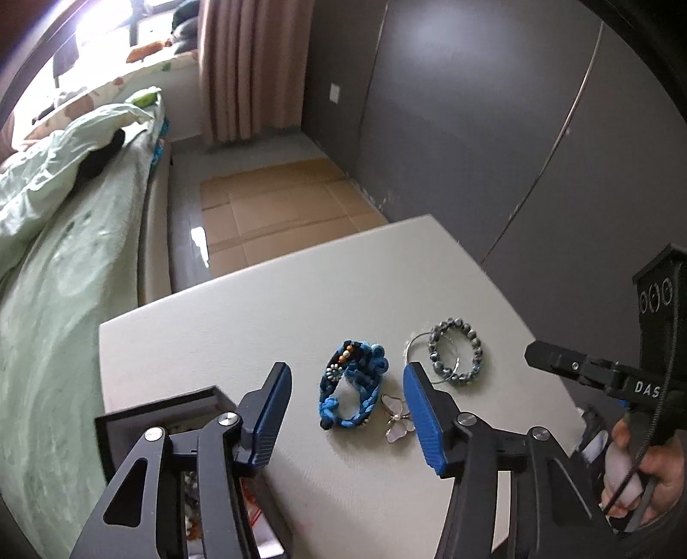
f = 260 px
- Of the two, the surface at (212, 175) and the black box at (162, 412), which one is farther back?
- The surface at (212, 175) is further.
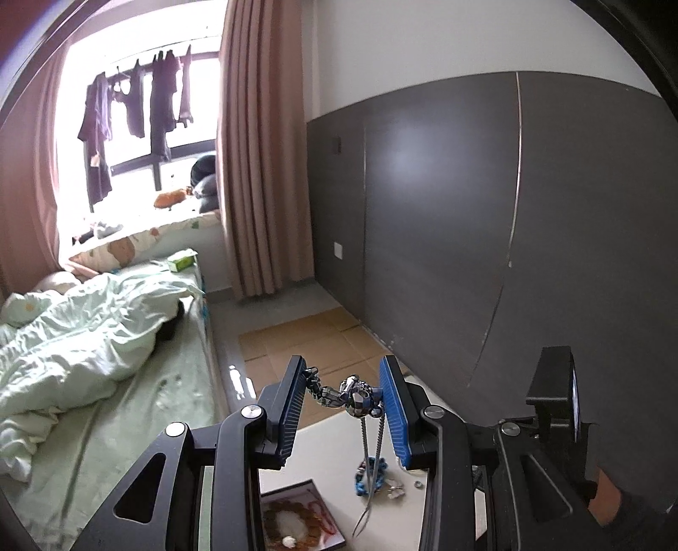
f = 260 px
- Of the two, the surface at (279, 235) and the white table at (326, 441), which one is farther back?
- The surface at (279, 235) is further.
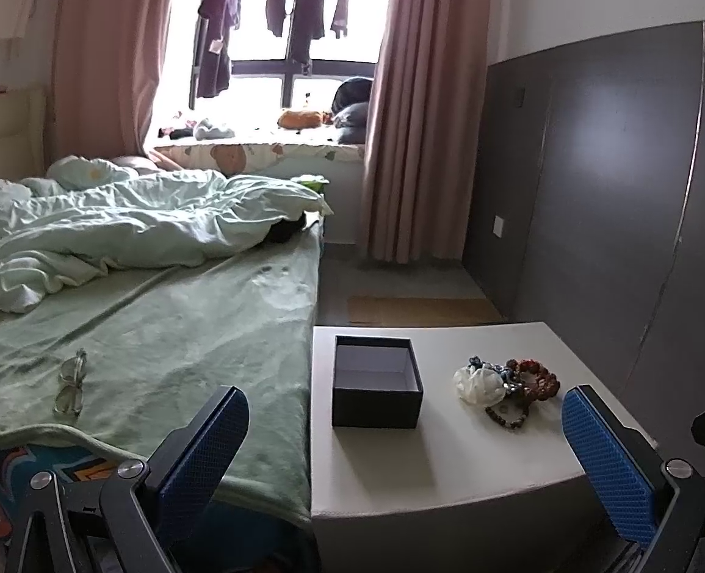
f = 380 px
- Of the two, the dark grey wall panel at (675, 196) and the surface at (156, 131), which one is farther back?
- The surface at (156, 131) is further.
